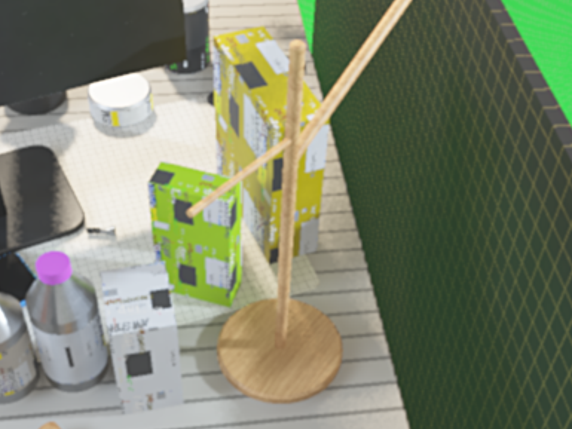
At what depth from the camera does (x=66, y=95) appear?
1203 millimetres

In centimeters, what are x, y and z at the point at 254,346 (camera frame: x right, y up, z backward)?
(-3.3, -13.9, -90.5)

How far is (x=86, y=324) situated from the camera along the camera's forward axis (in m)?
0.813

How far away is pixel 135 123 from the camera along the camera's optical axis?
3.845 feet

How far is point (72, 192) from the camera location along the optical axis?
106.5cm

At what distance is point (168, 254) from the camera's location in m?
0.926

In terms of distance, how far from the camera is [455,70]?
3.959 ft

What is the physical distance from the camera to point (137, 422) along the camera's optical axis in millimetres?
851

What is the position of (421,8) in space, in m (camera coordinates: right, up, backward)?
(0.209, 0.318, -1.352)

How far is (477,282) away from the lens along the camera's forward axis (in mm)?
1163
